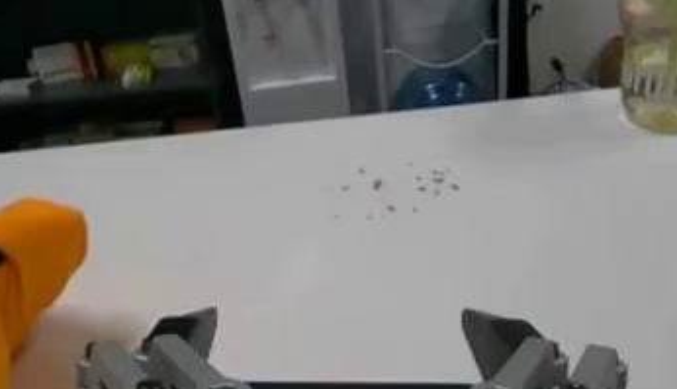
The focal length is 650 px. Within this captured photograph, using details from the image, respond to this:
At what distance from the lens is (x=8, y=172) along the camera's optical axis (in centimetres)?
70.7

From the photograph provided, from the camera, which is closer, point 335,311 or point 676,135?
point 335,311

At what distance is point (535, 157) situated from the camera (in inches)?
23.96

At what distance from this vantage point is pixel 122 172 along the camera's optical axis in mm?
675

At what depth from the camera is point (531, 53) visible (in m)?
2.057

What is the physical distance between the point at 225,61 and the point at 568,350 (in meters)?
1.667

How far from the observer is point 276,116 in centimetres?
177.5

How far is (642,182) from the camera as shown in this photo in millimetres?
554

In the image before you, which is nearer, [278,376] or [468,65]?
[278,376]

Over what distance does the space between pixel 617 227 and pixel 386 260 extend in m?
0.179

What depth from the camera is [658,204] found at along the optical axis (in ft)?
1.728

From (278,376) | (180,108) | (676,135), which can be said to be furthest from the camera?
(180,108)

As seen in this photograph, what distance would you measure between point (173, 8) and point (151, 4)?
6.7 cm

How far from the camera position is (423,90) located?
186.7 cm

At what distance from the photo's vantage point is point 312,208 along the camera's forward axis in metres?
0.579

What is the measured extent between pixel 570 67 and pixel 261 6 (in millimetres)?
1039

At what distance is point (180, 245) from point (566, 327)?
0.312 meters

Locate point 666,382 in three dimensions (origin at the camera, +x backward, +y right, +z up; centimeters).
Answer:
(-38.1, 18.7, -10.7)

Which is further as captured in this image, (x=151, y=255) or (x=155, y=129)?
(x=155, y=129)

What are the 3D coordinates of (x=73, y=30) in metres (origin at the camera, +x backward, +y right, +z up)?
(-1.992, -0.839, 0.519)

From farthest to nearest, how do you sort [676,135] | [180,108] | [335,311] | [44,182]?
1. [180,108]
2. [44,182]
3. [676,135]
4. [335,311]

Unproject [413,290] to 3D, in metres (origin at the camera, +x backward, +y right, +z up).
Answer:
(-0.471, 0.053, -0.069)

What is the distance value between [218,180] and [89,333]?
21.6 cm
